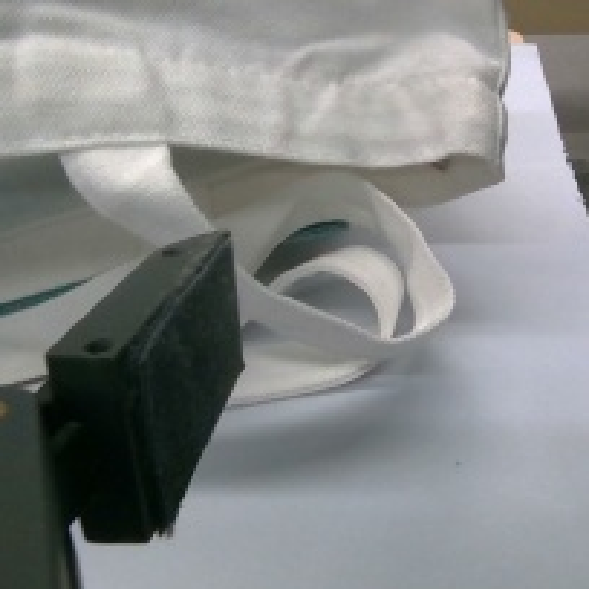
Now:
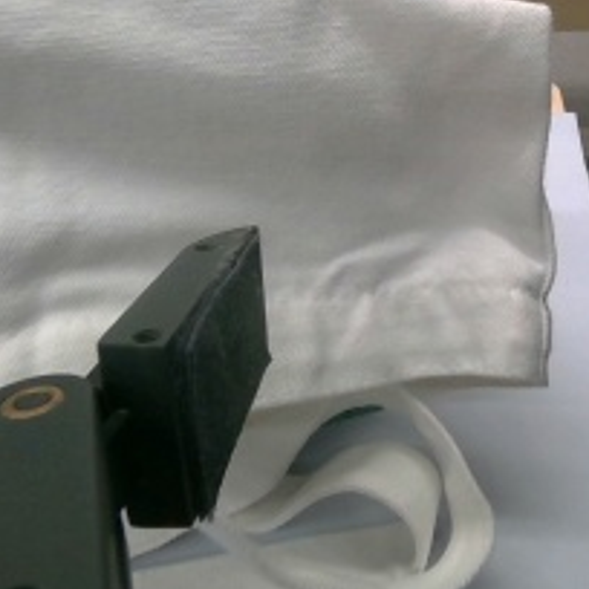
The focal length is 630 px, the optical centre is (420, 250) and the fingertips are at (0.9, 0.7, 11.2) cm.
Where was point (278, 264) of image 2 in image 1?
[249, 41]
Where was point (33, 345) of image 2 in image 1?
[14, 52]
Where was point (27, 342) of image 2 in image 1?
[8, 50]
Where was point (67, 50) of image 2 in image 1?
out of view
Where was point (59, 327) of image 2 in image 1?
[39, 43]
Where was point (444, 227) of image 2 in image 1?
[407, 31]
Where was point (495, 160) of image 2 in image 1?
out of view
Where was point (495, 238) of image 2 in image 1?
[454, 38]
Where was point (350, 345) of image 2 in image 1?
[317, 122]
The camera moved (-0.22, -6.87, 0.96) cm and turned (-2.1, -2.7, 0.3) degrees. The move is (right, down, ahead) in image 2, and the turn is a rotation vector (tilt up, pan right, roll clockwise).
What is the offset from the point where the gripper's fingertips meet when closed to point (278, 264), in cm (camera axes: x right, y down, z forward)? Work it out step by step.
Same point in image 1: (249, 41)
Lens distortion: small
With the camera's turn undone = (249, 41) rotated by (2.1, 2.7, -0.3) degrees = (277, 18)
Parallax in y = 18 - 264 = -246 px
Pixels from centre = 18 - 250 = -232 px
Depth = (focal length * move down - pixels from centre * move ahead) / parallax = (630 * (-6.87) - (-232) * 0.96) / (-246) = (-4328.1 - (-222.72)) / (-246) = -4105.38 / (-246) = 16.7 cm
Right of the camera = (x - centre x) * depth / focal length = (278 - 420) * 16.7 / 630 = -3.8 cm
Down from the camera = (y - centre y) * depth / focal length = (264 - 250) * 16.7 / 630 = 0.4 cm
From the fingertips = (right, down, depth) - fingertips = (-3.8, 0.4, 16.7) - (0.9, 0.7, 11.2) = (-4.7, -0.3, 5.5) cm
Between the fingers? no
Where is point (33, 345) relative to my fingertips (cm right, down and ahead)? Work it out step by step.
Same point in image 1: (14, 52)
Lens distortion: small
With the camera's turn undone = (14, 52) rotated by (2.1, 2.7, -0.3) degrees = (49, 34)
Parallax in y = 34 - 345 = -311 px
Pixels from centre = 34 - 250 = -216 px
Depth = (focal length * move down - pixels from centre * move ahead) / parallax = (630 * (-6.87) - (-216) * 0.96) / (-311) = (-4328.1 - (-207.36)) / (-311) = -4120.74 / (-311) = 13.2 cm
Right of the camera = (x - centre x) * depth / focal length = (33 - 420) * 13.2 / 630 = -8.1 cm
Down from the camera = (y - centre y) * depth / focal length = (345 - 250) * 13.2 / 630 = 2.0 cm
From the fingertips = (right, down, depth) - fingertips = (-8.1, 2.0, 13.2) - (0.9, 0.7, 11.2) = (-9.0, 1.3, 2.0) cm
Between the fingers? no
